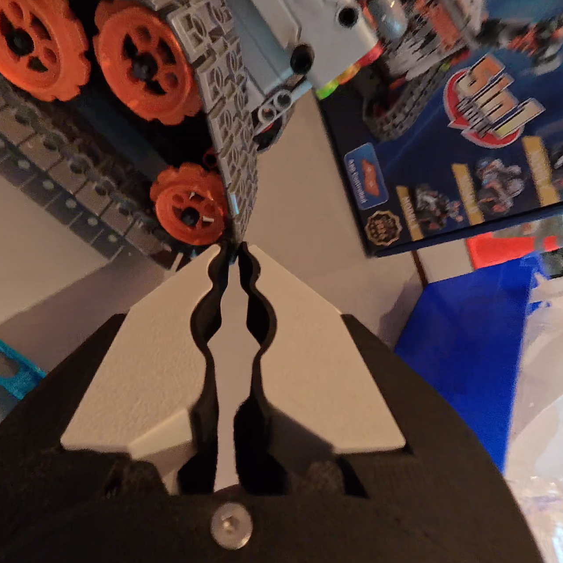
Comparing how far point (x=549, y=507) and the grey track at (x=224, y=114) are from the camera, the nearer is the grey track at (x=224, y=114).
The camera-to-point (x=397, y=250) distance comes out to 328 millimeters.
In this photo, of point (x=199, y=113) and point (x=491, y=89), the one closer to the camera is point (x=199, y=113).
